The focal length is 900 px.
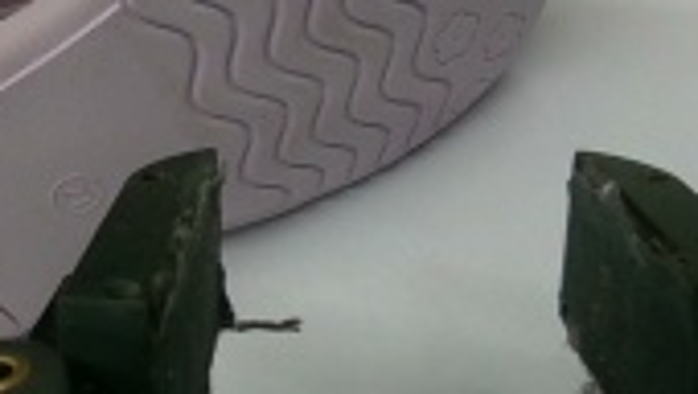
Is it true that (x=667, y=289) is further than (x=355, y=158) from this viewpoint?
No

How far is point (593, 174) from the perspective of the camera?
96 millimetres

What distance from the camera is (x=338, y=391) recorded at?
15.7 cm

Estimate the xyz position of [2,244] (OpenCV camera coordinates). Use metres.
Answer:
(-0.059, 0.008, 0.151)

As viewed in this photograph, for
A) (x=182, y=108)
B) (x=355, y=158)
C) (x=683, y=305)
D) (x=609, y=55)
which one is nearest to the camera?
(x=683, y=305)

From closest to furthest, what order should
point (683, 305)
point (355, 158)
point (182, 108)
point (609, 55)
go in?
point (683, 305)
point (182, 108)
point (355, 158)
point (609, 55)

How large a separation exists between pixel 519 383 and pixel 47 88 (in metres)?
0.091

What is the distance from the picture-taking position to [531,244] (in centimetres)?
16.8

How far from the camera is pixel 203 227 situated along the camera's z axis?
89mm

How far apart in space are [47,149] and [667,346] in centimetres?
10.2

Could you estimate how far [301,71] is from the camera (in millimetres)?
153

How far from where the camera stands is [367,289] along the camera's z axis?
0.552ft

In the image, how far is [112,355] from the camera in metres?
0.070

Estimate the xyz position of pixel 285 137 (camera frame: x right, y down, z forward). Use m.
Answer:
(-0.012, -0.011, 0.161)

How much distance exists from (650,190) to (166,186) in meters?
0.049

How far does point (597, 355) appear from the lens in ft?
0.309

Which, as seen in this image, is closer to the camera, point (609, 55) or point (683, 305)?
point (683, 305)

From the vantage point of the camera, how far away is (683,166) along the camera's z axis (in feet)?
0.569

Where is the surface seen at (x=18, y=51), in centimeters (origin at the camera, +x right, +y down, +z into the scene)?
(-5.0, -2.2, 13.4)

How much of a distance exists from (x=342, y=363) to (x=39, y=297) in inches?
2.22

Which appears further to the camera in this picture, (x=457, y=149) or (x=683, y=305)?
(x=457, y=149)

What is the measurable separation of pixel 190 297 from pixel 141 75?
6.9cm
